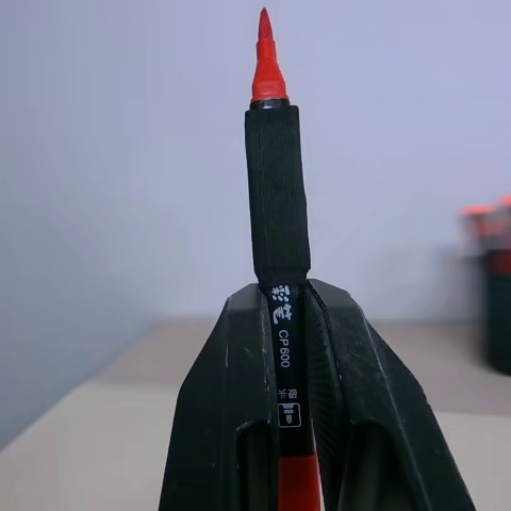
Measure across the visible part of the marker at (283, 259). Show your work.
Physical size ≈ 1.2 cm
Opposite edges: (254, 262), (309, 258)
Size in pixels = √((309 − 254)² + (262 − 258)²) = 55 px
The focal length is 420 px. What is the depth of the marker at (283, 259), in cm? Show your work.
Distance = focal length × physical size ÷ size in pixels = 420 × 1.2 ÷ 55 = 9.2 cm
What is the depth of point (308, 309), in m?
0.090
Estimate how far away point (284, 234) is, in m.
0.097
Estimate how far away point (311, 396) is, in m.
0.078
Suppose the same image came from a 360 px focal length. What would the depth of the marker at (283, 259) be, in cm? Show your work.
Distance = focal length × physical size ÷ size in pixels = 360 × 1.2 ÷ 55 = 7.9 cm
